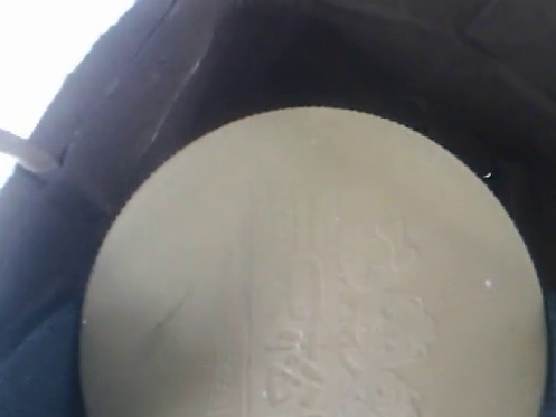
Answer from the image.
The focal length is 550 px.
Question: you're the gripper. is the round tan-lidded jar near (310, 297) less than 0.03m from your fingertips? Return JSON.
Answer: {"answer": true}

